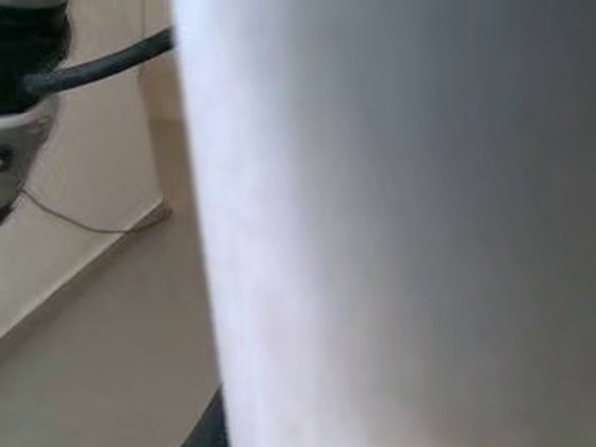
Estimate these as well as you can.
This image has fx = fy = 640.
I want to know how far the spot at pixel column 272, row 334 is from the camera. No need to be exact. About 6 cm.
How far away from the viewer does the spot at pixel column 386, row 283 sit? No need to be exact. About 5 cm.
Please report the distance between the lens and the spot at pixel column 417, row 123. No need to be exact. About 4 cm.
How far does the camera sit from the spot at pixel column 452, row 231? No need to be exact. About 5 cm.
